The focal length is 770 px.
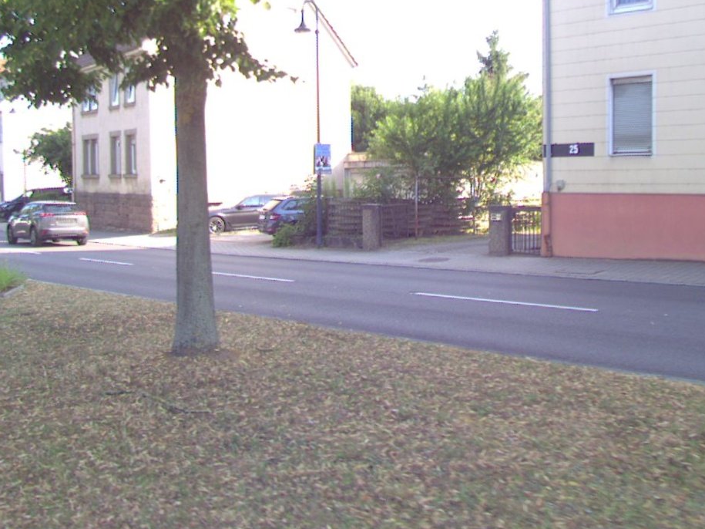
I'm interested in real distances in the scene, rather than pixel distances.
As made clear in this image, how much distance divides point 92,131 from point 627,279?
2760 centimetres

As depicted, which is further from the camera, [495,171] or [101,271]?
[495,171]

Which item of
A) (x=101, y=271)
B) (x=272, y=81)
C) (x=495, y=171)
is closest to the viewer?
(x=272, y=81)

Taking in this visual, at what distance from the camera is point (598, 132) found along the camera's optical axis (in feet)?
52.0

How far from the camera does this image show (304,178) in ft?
73.5

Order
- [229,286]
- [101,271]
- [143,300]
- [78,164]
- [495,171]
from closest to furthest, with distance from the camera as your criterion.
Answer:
[143,300]
[229,286]
[101,271]
[495,171]
[78,164]

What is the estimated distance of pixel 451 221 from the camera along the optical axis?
2440 centimetres

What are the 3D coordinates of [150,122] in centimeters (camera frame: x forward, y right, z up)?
(2957, -773, 532)

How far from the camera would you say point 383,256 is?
19608mm

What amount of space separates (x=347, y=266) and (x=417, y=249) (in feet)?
10.5

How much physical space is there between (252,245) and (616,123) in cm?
1279

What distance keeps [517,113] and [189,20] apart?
20.5m

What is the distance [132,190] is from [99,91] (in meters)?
24.1

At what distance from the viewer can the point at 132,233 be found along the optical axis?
3156 centimetres

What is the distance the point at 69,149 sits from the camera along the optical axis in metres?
41.3

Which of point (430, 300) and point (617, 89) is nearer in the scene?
point (430, 300)

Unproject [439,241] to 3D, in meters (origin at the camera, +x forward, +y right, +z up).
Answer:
(22.52, 2.59, 0.66)

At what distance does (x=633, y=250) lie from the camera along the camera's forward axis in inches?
612

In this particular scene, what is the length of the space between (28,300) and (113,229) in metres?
22.9

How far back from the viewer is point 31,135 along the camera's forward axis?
49.3 m

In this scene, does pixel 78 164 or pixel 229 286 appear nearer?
pixel 229 286

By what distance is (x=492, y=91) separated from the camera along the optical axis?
26600 mm

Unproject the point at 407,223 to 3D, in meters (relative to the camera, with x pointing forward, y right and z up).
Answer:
(22.58, 1.64, 1.20)
